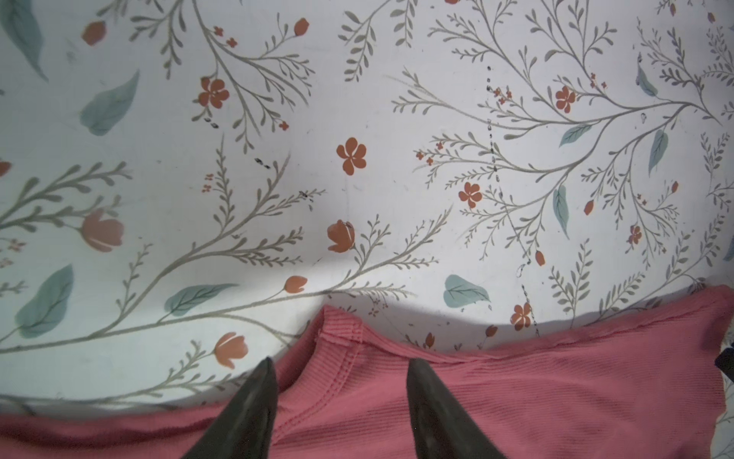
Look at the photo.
Need to align with the ribbed cloth near (613, 389): what's my horizontal and vertical correction? [centimeters]
18.9 to the right, 8.8 down
After a 9.2 centimeters push forward along its pointing axis, is the end effector still shy of the ribbed cloth near (613, 389)? Yes or no?
No.
